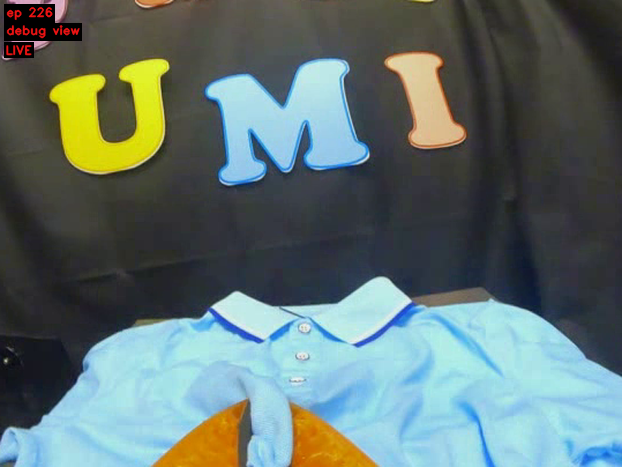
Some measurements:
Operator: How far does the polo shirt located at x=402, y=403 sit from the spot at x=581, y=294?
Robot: ~793 mm
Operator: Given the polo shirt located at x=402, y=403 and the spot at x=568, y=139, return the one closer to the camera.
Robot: The polo shirt located at x=402, y=403
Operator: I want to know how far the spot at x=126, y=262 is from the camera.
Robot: ~836 mm
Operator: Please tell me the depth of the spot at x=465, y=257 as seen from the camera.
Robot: ~932 mm
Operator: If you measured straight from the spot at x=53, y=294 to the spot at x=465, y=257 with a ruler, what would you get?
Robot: ~1066 mm
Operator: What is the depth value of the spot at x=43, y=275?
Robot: ~771 mm
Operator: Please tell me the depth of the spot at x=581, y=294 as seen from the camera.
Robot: ~715 mm
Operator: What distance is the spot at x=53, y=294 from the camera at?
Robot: ~781 mm
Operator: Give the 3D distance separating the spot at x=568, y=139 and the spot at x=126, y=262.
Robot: ~1120 mm
